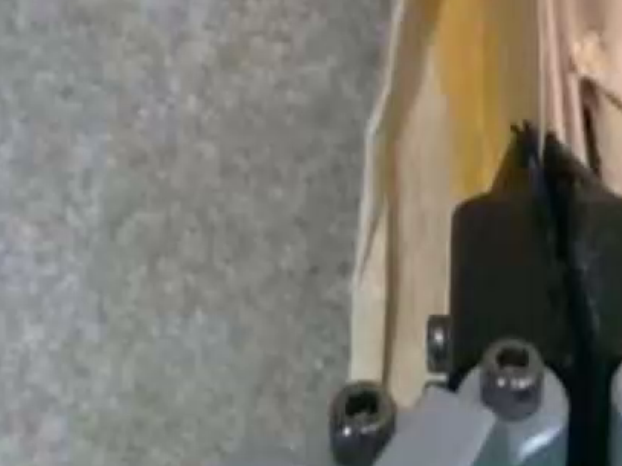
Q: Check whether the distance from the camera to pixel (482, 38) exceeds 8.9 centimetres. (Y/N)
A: Y
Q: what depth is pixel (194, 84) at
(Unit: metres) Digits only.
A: 0.203
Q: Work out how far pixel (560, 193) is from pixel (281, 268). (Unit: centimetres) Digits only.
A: 8.5
